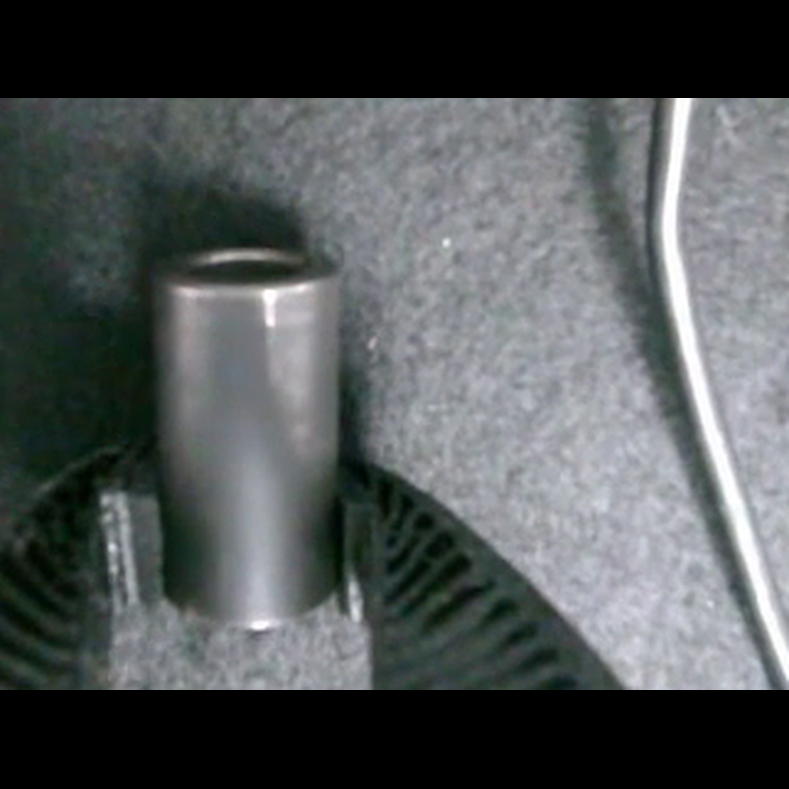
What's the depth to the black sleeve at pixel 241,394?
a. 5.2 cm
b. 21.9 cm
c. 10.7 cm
c.
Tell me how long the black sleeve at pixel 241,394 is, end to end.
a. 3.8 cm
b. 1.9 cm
a.
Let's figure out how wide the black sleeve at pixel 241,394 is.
1.9 cm
